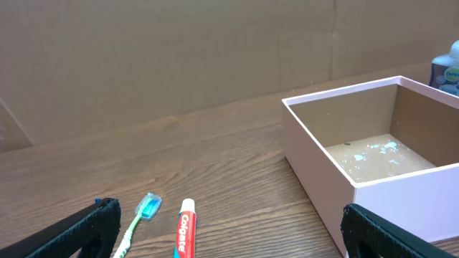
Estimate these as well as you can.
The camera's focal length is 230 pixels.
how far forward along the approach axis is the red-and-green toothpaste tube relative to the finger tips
Approx. 102 millimetres.
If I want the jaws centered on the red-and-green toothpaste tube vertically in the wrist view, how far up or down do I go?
158 millimetres down.
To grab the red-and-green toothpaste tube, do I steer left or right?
Confirmed: left.
